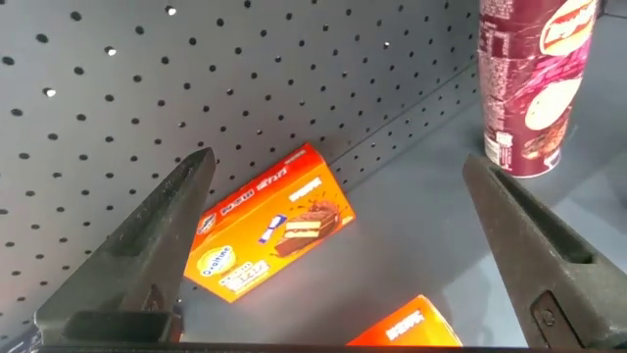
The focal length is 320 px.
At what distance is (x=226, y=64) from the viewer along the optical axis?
10.11 inches

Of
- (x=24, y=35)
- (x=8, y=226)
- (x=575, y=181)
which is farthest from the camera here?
(x=575, y=181)

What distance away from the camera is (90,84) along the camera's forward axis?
0.224 m

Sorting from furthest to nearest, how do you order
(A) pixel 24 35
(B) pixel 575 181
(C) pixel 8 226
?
(B) pixel 575 181 > (C) pixel 8 226 > (A) pixel 24 35

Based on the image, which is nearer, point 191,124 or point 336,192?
point 191,124

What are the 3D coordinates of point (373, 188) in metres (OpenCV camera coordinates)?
(0.073, 0.011, 0.389)

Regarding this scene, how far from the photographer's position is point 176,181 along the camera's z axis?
0.103 metres

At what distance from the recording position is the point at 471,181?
0.397ft

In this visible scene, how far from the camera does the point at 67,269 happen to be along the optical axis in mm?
298

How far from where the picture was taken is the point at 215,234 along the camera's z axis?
29.8cm

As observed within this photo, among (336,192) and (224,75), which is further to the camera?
(336,192)

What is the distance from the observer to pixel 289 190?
30.4cm

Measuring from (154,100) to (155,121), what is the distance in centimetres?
1.7

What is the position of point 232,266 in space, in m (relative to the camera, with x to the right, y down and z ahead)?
(-0.083, 0.089, 0.329)

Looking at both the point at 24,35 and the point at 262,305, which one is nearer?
the point at 24,35

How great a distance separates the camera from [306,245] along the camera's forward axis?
1.187ft

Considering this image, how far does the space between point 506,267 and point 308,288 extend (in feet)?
0.875

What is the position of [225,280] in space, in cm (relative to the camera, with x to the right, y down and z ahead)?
(-9.3, 10.7, 33.7)

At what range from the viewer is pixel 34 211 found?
256 mm

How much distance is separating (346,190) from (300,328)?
6.56 inches

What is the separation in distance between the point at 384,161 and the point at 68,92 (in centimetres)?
31.8

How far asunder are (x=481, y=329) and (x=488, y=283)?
0.131 ft

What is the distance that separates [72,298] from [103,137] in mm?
223
